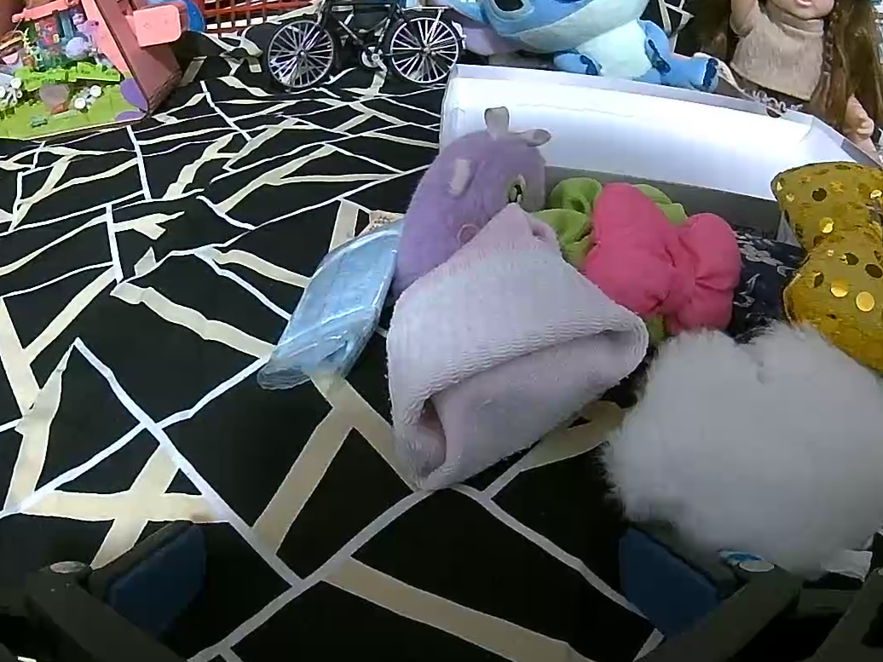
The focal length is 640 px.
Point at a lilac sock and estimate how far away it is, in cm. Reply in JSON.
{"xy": [505, 351], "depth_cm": 15.1}
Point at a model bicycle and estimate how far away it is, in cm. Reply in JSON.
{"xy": [360, 36], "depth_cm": 51.0}
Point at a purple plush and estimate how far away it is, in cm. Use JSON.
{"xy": [471, 198], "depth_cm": 19.4}
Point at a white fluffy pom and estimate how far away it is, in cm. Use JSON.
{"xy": [753, 436], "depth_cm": 14.0}
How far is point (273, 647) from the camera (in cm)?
13.1
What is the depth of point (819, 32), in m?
0.419
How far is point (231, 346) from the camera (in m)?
0.212
